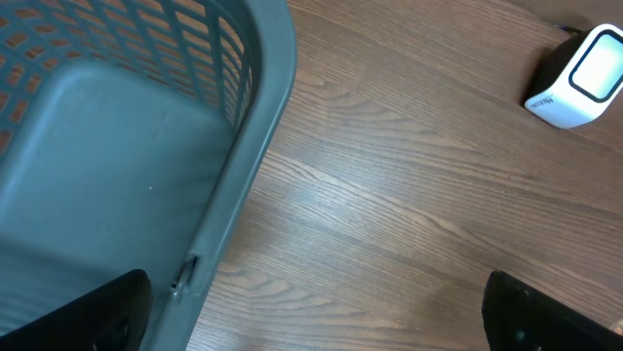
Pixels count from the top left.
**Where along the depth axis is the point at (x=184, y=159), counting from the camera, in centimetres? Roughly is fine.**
40 centimetres

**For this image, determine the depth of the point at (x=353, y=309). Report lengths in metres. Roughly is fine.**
0.44 metres

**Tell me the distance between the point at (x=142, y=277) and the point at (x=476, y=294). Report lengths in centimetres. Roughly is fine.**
50 centimetres

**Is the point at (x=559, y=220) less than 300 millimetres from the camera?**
No

